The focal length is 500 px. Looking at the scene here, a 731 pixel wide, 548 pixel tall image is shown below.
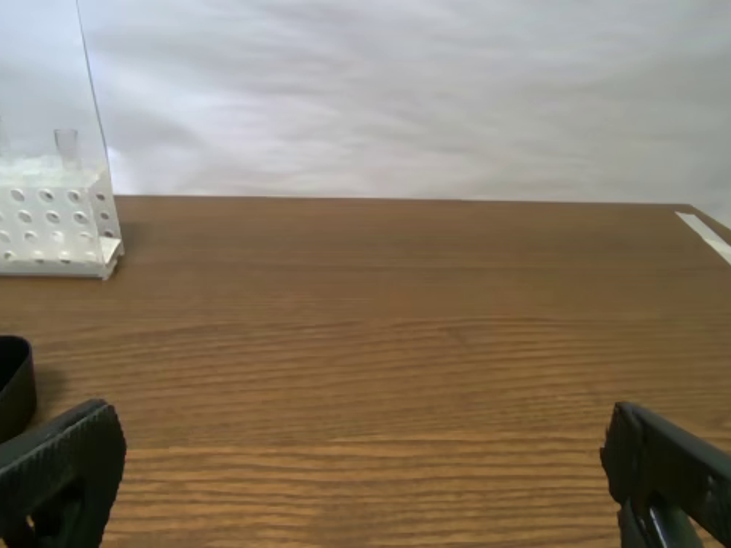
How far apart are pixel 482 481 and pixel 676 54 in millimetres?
569

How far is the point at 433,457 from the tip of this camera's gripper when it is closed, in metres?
0.227

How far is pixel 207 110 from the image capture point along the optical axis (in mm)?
560

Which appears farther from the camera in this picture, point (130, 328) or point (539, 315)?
point (539, 315)

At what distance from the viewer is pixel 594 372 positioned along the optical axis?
0.384 meters

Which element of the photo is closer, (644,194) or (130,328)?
(130,328)

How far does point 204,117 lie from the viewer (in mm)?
563

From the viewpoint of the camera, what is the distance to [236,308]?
0.420m

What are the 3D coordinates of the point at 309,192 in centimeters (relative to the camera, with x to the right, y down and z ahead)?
(-7.0, -10.2, 62.7)

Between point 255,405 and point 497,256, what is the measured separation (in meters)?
0.316

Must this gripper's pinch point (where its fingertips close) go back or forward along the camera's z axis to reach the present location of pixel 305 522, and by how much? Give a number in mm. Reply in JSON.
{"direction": "forward", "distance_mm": 164}

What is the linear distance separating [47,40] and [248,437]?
1.533 feet

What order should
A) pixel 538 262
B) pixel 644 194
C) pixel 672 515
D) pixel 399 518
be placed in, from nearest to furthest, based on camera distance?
pixel 672 515, pixel 399 518, pixel 538 262, pixel 644 194

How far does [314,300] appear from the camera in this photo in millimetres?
437

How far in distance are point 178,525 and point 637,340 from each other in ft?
1.244

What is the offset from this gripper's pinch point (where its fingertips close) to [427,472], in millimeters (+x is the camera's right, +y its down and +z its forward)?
(37, 89, 197)

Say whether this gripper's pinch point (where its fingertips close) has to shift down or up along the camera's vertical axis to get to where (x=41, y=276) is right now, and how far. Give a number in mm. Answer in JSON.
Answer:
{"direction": "up", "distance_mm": 28}

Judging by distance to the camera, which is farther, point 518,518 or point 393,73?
point 393,73

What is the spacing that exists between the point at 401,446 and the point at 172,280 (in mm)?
262

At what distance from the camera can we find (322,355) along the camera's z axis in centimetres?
37.7

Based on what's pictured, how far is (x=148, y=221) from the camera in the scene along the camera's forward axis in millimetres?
544

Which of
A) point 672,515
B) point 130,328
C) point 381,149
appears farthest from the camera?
point 381,149

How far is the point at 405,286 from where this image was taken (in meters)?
0.468

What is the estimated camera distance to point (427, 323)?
421 mm

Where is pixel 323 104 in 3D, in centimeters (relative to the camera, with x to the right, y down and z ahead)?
(-4.8, -19.4, 57.1)

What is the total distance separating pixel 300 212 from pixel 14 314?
30.3 cm

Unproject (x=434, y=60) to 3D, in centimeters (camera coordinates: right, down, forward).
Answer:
(7.8, -24.0, 56.0)
